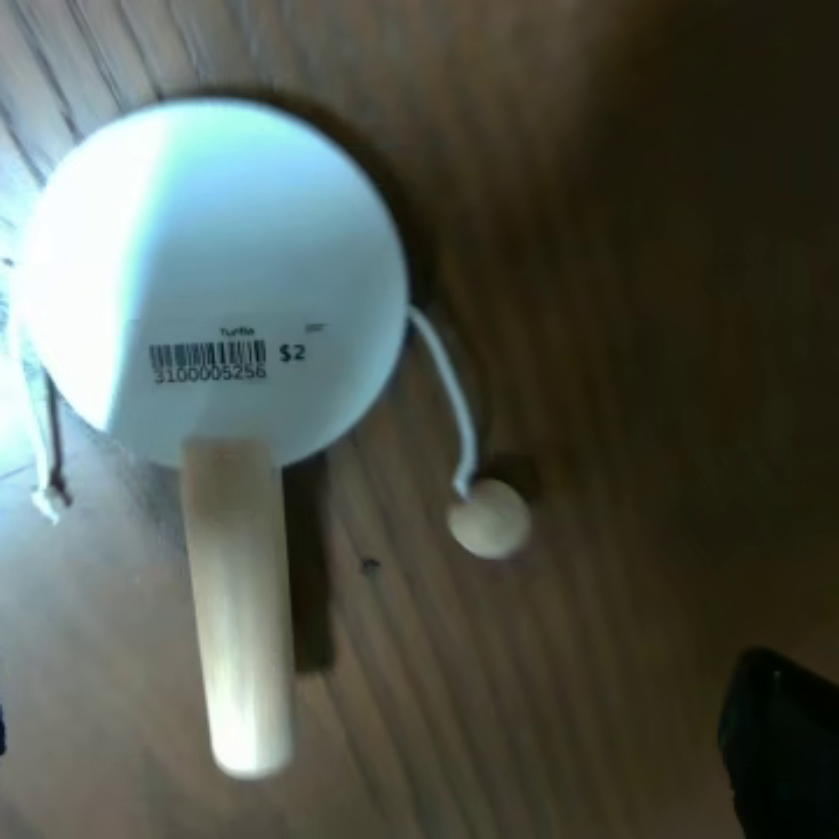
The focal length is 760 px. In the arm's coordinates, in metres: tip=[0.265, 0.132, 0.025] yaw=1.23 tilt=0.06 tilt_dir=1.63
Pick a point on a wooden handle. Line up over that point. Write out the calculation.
Wooden handle: at (234, 481)
Where the gripper would land: (331, 530)
Error right in the picture ≈ -0.015 m
Error up in the picture ≈ 0.017 m
Picture right, in the arm's axes = (cos(yaw), sin(yaw)) = (cos(1.23), sin(1.23)) = (0.334, 0.942)
Picture up, in the arm's axes = (-sin(yaw), cos(yaw)) = (-0.942, 0.334)
Move = error right × picture right + error up × picture up = -0.015 × (0.334, 0.942) + 0.017 × (-0.942, 0.334) = (-0.021, -0.008) m
Goal = tip + move = (0.265, 0.132) + (-0.021, -0.008) = (0.244, 0.124) m
Distance to move = √((-0.021)² + (-0.008)²) = 0.022 m
Lined up already (within 0.02 m)? 0.022 ≥ 0.02, so no
